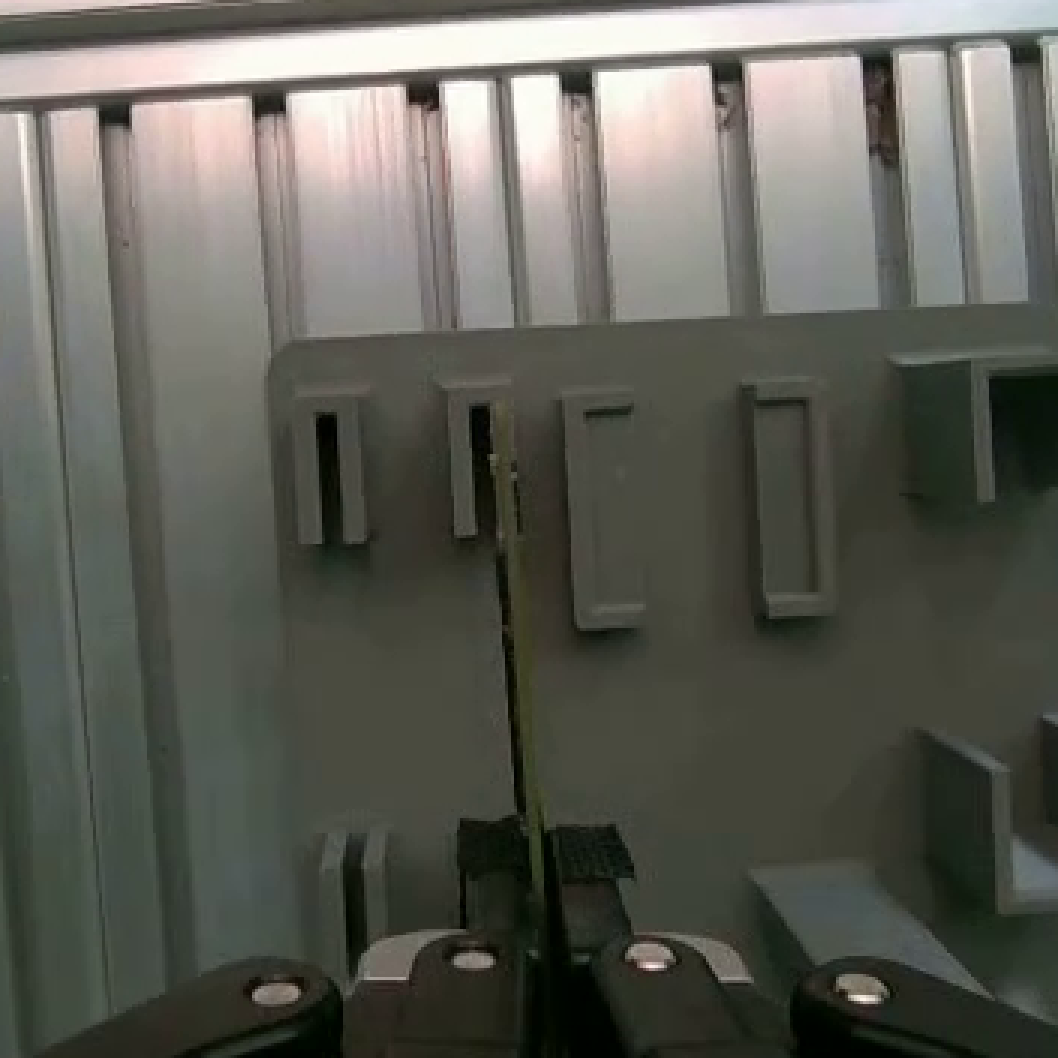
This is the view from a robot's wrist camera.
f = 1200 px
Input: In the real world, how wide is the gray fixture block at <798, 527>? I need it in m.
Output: About 0.019 m
